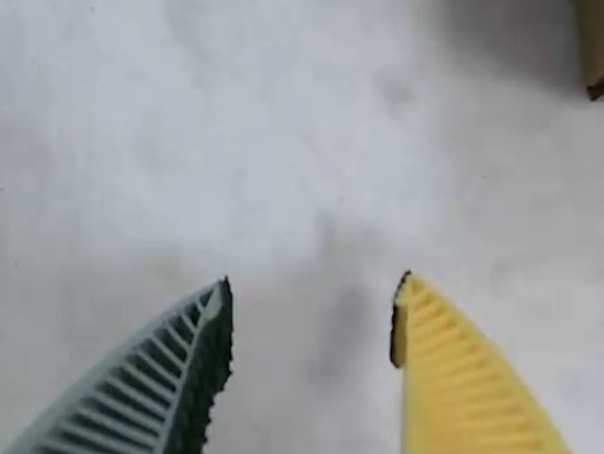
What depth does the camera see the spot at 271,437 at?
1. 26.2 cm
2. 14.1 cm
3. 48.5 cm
2
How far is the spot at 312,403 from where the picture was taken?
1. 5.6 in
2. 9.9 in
1
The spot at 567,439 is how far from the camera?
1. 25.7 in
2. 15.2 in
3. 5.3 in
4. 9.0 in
3
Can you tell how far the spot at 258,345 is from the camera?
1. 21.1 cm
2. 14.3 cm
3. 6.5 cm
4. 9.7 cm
2
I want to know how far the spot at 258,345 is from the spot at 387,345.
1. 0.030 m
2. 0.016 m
1
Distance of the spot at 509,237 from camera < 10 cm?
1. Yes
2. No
2
